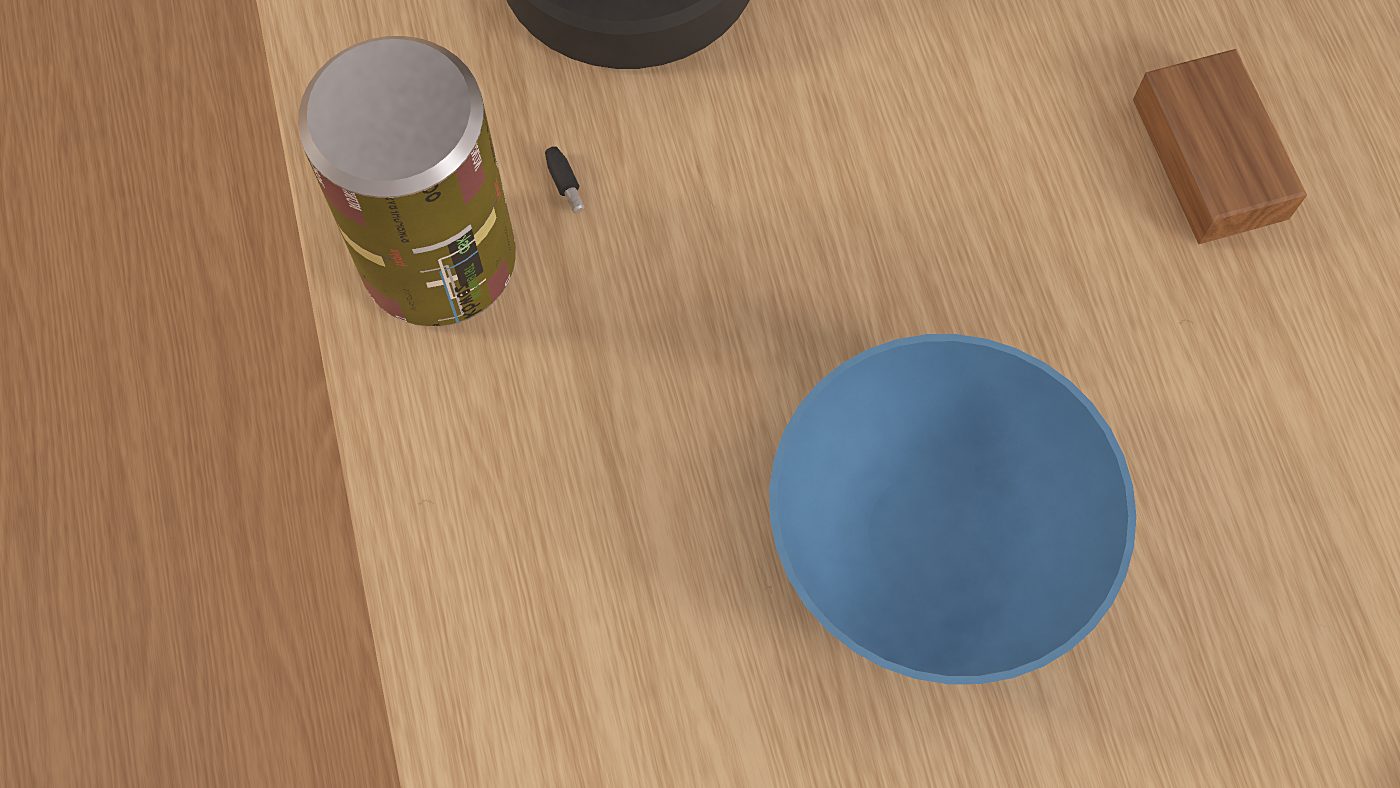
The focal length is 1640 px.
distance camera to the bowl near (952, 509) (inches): 26
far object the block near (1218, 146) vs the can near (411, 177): block
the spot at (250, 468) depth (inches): 64
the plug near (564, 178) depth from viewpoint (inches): 27
